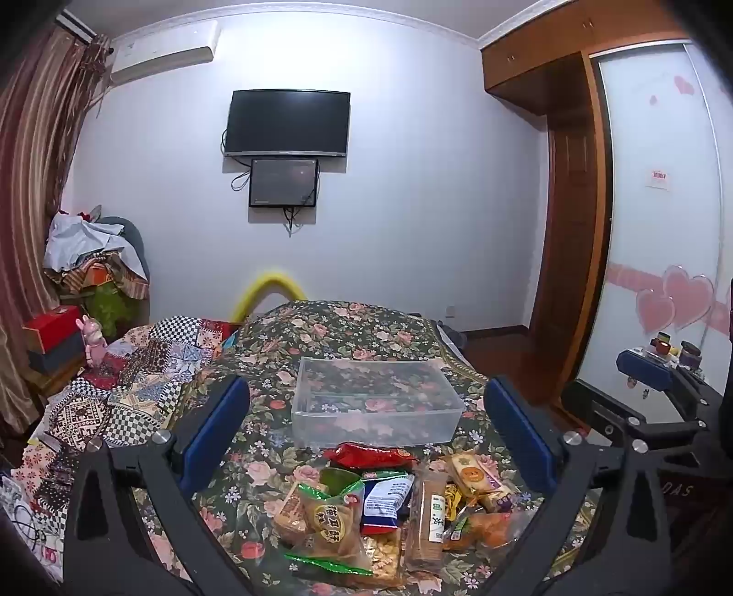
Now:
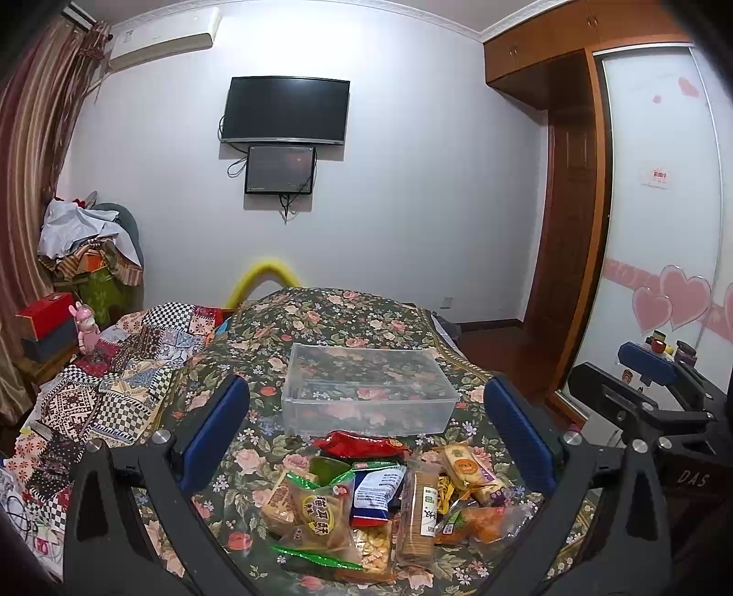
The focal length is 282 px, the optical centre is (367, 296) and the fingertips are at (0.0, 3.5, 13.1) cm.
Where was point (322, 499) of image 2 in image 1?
[333, 508]
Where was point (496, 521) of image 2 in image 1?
[503, 527]
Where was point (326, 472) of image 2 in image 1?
[336, 483]
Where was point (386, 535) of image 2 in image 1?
[396, 542]
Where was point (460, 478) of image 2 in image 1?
[467, 486]
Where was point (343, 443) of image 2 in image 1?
[352, 454]
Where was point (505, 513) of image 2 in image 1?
[511, 519]
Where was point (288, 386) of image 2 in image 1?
[297, 399]
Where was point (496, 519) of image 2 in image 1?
[503, 524]
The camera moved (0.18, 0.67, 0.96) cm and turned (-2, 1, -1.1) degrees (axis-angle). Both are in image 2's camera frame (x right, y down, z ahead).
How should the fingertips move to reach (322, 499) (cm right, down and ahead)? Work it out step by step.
Same point in image 1: (333, 508)
Lens distortion: too large to triangulate
Estimated depth ≈ 20.1 cm
Right of the camera ≈ -4.0 cm
Down from the camera ≈ 18.1 cm
Offset = (right, down, depth) − fingertips = (-4.0, 18.1, 20.1) − (0.0, 3.5, 13.1) = (-4.0, 14.6, 7.0) cm
Would the fingertips close on that exact spot? no
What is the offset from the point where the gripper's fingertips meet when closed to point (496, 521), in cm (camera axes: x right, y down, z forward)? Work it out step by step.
Same point in image 1: (503, 527)
Lens distortion: too large to triangulate
Estimated depth ≈ 20.4 cm
Right of the camera ≈ 13.9 cm
Down from the camera ≈ 24.1 cm
Offset = (right, down, depth) − fingertips = (13.9, 24.1, 20.4) − (0.0, 3.5, 13.1) = (13.9, 20.6, 7.3) cm
Would the fingertips close on that exact spot? no
